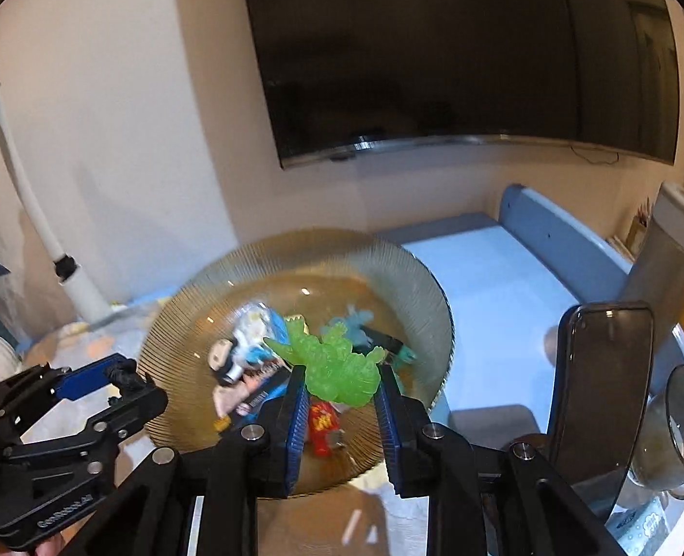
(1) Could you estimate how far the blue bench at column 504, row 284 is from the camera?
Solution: 0.335 metres
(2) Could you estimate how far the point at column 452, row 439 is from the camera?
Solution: 0.070 metres
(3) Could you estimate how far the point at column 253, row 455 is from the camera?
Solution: 0.068 metres
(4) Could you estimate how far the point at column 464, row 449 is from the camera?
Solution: 0.065 metres
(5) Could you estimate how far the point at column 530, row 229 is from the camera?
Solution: 0.369 metres
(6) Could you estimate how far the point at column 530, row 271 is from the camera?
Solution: 0.345 metres
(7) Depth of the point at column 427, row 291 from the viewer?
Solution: 0.246 metres
